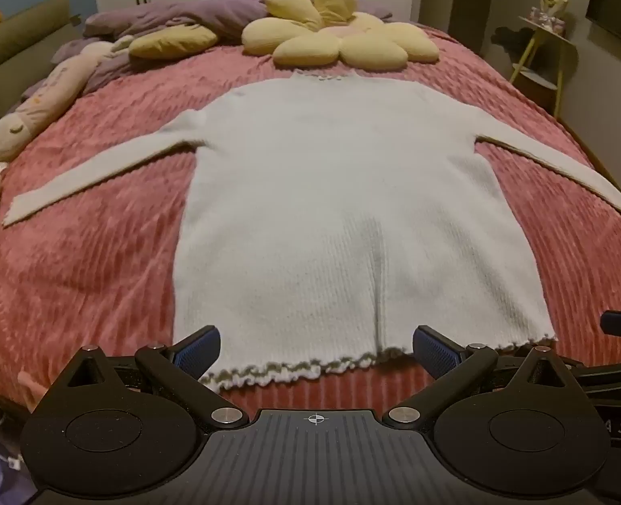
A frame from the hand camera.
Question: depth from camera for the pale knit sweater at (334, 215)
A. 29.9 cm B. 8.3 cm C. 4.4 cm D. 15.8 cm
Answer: A

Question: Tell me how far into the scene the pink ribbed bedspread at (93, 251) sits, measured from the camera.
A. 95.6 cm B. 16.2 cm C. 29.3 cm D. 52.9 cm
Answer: C

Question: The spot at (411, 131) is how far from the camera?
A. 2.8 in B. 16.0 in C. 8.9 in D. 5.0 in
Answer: B

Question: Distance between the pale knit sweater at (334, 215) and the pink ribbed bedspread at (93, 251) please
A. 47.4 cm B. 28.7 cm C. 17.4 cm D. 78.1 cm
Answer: B

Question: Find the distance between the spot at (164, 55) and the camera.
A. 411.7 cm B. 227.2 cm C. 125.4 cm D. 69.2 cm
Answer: D

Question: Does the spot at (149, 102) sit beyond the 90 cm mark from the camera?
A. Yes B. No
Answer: B

